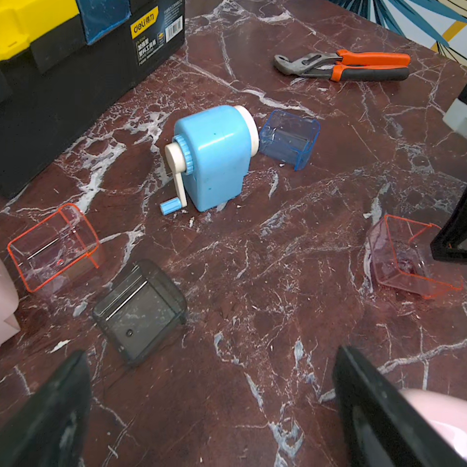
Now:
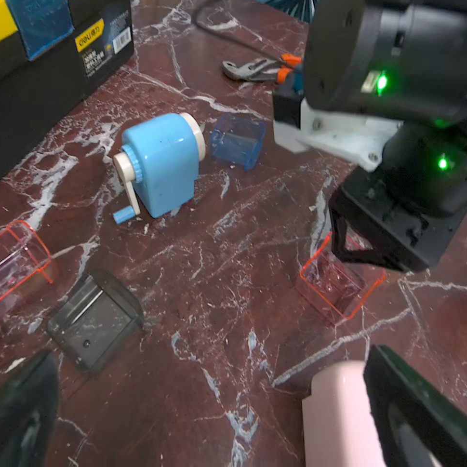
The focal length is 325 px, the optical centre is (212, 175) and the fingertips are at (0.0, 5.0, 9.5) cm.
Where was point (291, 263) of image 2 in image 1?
[342, 273]
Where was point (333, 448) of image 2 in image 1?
out of view
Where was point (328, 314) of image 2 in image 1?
[383, 332]
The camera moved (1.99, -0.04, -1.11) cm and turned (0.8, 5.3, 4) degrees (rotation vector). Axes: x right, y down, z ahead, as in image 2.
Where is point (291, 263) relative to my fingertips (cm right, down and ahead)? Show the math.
Same point in image 1: (342, 273)
Lens distortion: small
Without the rotation = (342, 273) rotated by (-0.8, -5.3, -4) degrees = (315, 267)
Parallax in x = 315 − 291 = 24 px
Pixels from centre = 315 − 212 = 103 px
Depth = (focal length × move right − pixels from centre × move ahead) ÷ parallax = (325 × 1.99 − 103 × (-1.11)) ÷ 24 = (646.75 − (-114.33)) ÷ 24 = 761.08 ÷ 24 = 31.7 cm
Right of the camera ≈ 7.7 cm
Down from the camera ≈ 8.1 cm
From the fingertips = (right, down, depth) − fingertips = (7.7, 8.1, 31.7) − (0.0, 5.0, 9.5) = (7.7, 3.1, 22.2) cm
If I closed now, would that point be between the fingertips? no
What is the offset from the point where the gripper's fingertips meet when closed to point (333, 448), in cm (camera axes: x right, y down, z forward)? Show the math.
Same point in image 1: out of view, so can't triangulate
Depth ≈ 18.1 cm
Right of the camera ≈ 6.7 cm
Down from the camera ≈ 14.3 cm
From the fingertips = (right, down, depth) − fingertips = (6.7, 14.3, 18.1) − (0.0, 5.0, 9.5) = (6.7, 9.3, 8.6) cm
If I closed now, would that point be between the fingertips? no
